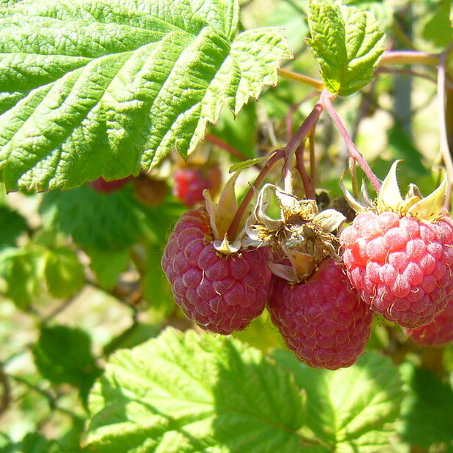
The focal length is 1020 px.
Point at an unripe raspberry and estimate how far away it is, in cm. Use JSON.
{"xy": [214, 276], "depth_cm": 17.1}
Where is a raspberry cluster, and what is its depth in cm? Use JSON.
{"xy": [315, 277], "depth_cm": 17.8}
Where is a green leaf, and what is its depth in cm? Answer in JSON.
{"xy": [193, 410], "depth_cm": 21.8}
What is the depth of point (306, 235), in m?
0.17
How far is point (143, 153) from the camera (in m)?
0.17
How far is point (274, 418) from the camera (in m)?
0.23
